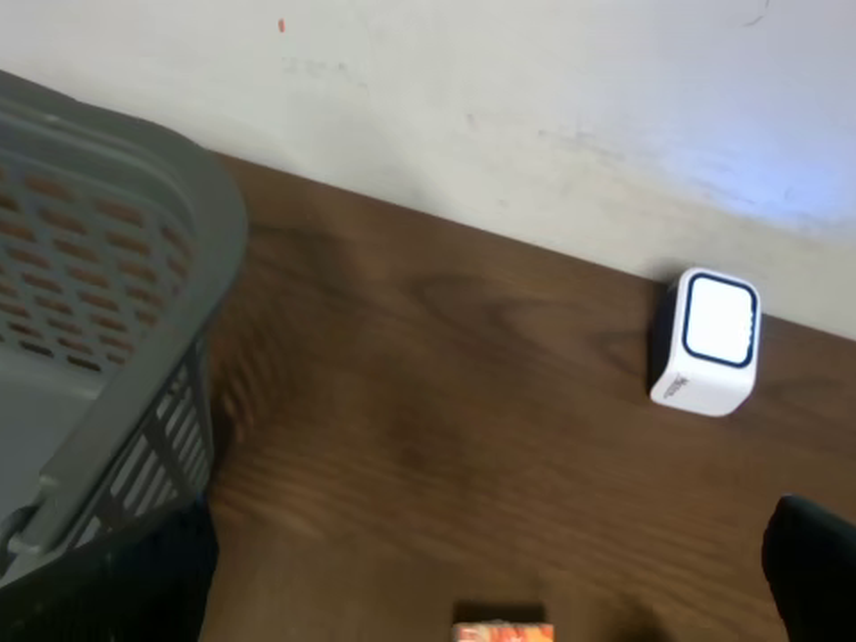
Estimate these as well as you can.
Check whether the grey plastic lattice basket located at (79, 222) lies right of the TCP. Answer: No.
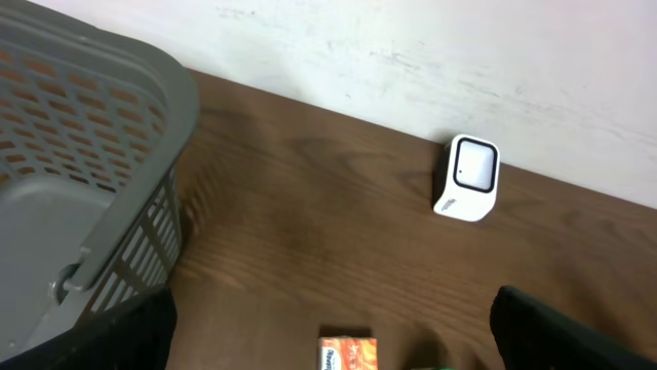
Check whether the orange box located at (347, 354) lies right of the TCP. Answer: Yes.
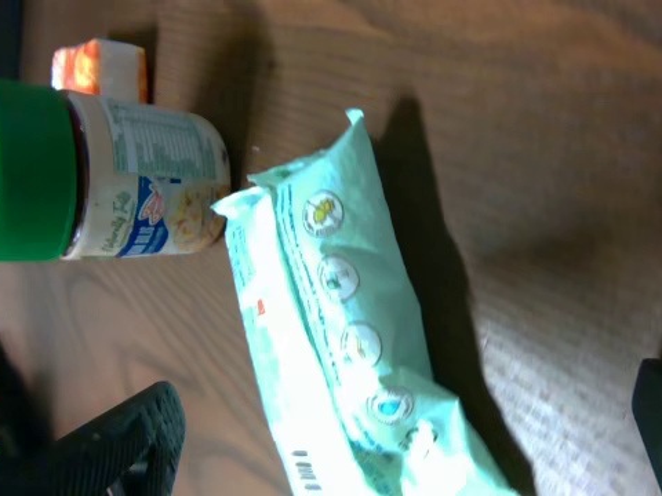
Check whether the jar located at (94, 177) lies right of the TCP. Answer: No.
